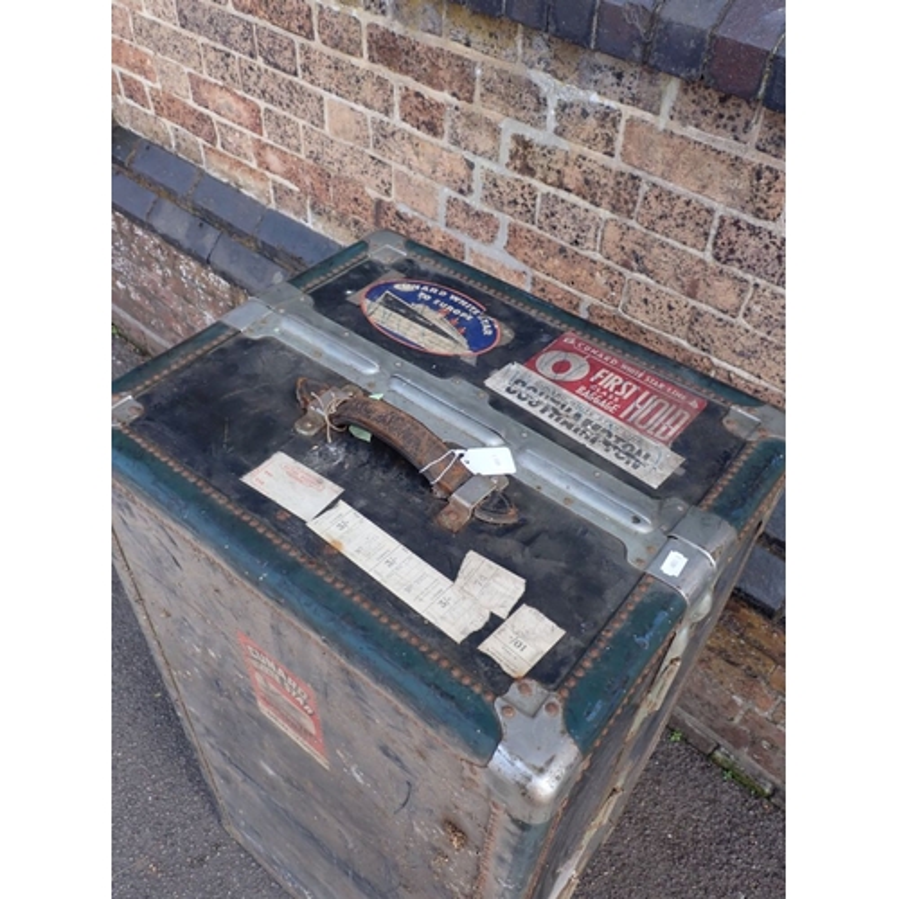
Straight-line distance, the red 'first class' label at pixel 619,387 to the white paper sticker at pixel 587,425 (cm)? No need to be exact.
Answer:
~8 centimetres
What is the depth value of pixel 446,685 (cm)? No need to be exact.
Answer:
~120 centimetres
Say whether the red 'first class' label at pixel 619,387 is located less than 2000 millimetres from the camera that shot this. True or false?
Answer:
True
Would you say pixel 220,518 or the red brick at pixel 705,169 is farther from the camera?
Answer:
The red brick at pixel 705,169
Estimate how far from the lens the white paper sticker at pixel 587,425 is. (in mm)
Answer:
~1432 millimetres
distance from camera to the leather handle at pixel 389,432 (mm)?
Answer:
~1351 millimetres
